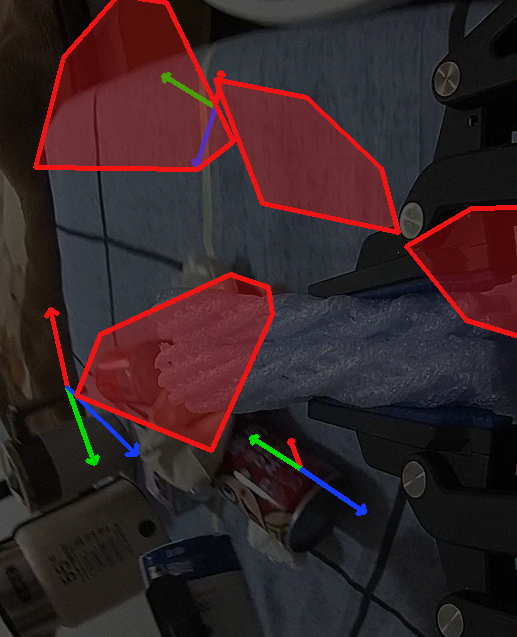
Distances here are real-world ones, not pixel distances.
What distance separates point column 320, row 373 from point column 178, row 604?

It comes to 0.117 m.

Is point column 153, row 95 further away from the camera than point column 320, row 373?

yes

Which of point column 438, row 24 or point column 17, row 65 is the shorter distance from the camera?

Looks like point column 438, row 24.

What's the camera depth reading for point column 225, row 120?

The depth is 0.248 m.

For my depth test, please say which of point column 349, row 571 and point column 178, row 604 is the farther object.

point column 349, row 571

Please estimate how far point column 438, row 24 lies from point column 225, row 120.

I'd say 0.134 m.

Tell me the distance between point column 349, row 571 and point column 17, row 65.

About 0.686 m apart.

